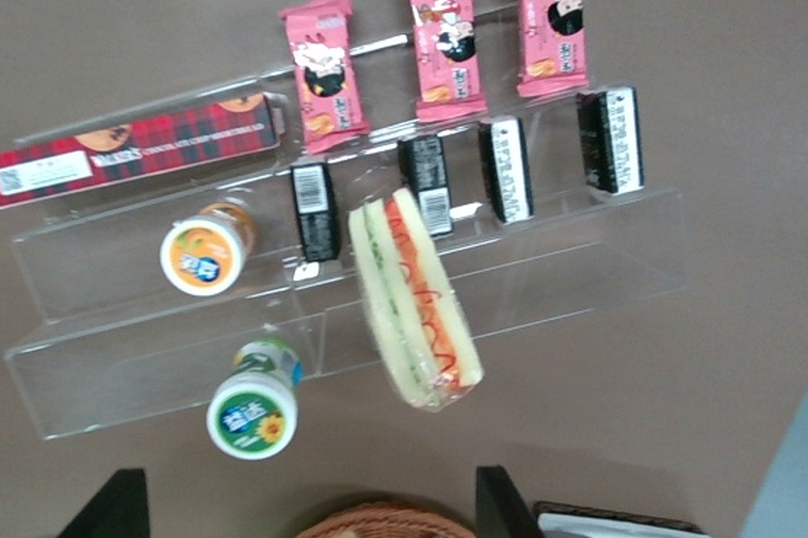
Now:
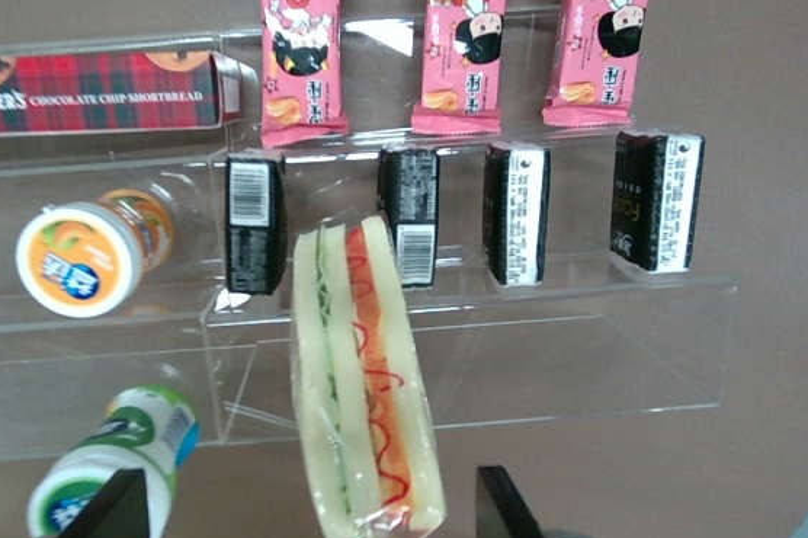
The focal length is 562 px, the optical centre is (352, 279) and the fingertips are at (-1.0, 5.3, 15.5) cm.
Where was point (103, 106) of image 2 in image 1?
[195, 146]
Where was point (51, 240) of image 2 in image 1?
[183, 244]
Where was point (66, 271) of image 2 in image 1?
[196, 264]
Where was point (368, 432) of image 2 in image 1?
[422, 331]
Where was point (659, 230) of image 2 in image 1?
[614, 162]
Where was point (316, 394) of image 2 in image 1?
[383, 313]
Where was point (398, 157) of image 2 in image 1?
[411, 144]
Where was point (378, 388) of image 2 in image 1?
[424, 302]
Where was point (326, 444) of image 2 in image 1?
[396, 342]
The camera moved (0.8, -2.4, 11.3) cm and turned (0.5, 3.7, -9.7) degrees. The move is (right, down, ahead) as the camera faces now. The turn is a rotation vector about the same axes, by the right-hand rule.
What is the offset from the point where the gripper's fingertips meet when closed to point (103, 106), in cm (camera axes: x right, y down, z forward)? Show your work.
In image 1: (195, 146)
Lens distortion: small
Corrected for the turn = (195, 146) rotated by (-0.5, -3.7, 9.7) degrees = (181, 121)
Disparity in x = 181 - 103 = 78 px
Pixels from centre = 181 - 352 = -171 px
Depth = (focal length × move right - pixels from centre × move ahead) / disparity = (562 × 0.8 - (-171) × 11.3) / 78 = (449.6 - (-1932.3)) / 78 = 2381.9 / 78 = 30.5 cm
Right of the camera = (x - centre x) × depth / focal length = (103 - 352) × 30.5 / 562 = -13.5 cm
Down from the camera = (y - centre y) × depth / focal length = (106 - 279) × 30.5 / 562 = -9.4 cm
Offset = (right, down, depth) - fingertips = (-13.5, -9.4, 30.5) - (-1.0, 5.3, 15.5) = (-12.5, -14.7, 15.0) cm
Between the fingers? no
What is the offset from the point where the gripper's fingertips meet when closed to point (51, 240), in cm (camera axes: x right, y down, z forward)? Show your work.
In image 1: (183, 244)
Lens distortion: small
Corrected for the turn = (183, 244) rotated by (-0.5, -3.7, 9.7) degrees = (151, 217)
Disparity in x = 151 - 51 = 100 px
Pixels from centre = 151 - 352 = -201 px
Depth = (focal length × move right - pixels from centre × move ahead) / disparity = (562 × 0.8 - (-201) × 11.3) / 100 = (449.6 - (-2271.3)) / 100 = 2720.9 / 100 = 27.2 cm
Right of the camera = (x - centre x) × depth / focal length = (51 - 352) × 27.2 / 562 = -14.6 cm
Down from the camera = (y - centre y) × depth / focal length = (240 - 279) × 27.2 / 562 = -1.9 cm
Offset = (right, down, depth) - fingertips = (-14.6, -1.9, 27.2) - (-1.0, 5.3, 15.5) = (-13.6, -7.2, 11.7) cm
Between the fingers? no
